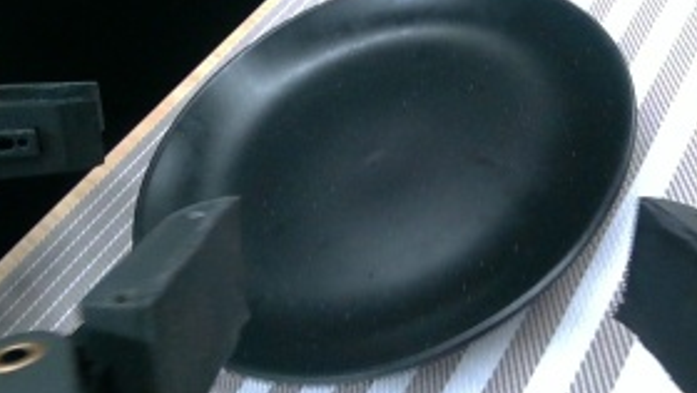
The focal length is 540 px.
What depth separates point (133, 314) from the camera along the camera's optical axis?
2.61 inches

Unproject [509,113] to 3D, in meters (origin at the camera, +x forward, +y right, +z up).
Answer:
(0.224, 0.068, 0.035)

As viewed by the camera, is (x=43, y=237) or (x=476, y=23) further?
(x=43, y=237)

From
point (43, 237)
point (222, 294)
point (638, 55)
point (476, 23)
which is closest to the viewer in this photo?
point (222, 294)

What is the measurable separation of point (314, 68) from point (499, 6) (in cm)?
10.0

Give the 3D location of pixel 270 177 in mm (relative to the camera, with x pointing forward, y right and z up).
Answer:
(259, -36, 9)

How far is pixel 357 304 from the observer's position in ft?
0.64

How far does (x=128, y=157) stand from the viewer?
33.0 centimetres

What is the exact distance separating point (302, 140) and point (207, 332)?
189 mm

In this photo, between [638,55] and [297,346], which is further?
[638,55]

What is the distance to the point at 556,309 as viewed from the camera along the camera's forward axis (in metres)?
0.17

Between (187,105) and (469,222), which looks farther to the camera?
(187,105)

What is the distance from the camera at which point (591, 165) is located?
0.18 metres

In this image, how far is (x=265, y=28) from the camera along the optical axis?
363 mm

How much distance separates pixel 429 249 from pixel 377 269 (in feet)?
0.07

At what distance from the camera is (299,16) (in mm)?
293

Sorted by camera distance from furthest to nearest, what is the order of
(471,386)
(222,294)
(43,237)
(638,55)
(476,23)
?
1. (43,237)
2. (476,23)
3. (638,55)
4. (471,386)
5. (222,294)

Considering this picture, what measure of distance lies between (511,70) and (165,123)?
0.21 meters

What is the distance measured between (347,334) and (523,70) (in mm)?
136

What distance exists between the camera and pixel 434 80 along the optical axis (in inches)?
10.00

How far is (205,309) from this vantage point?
0.269ft

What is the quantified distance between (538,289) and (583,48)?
11.0cm

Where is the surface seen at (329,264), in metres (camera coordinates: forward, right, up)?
(0.214, -0.007, -0.027)
